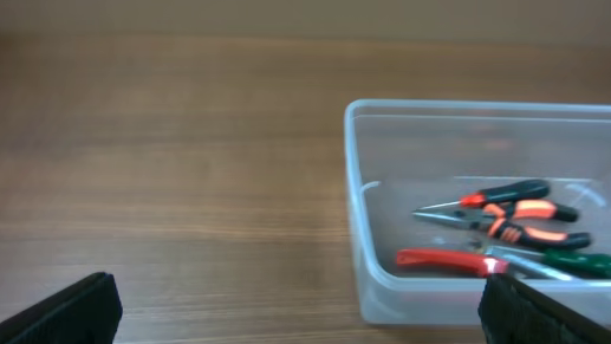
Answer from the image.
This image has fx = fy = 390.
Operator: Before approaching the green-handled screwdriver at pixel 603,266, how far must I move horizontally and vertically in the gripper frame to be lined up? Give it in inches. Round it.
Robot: To line the gripper up with the green-handled screwdriver at pixel 603,266 in its own frame, it should move 11 inches right and 7 inches down.
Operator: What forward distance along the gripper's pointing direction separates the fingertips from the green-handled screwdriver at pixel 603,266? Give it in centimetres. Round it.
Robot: That'd be 19 centimetres.
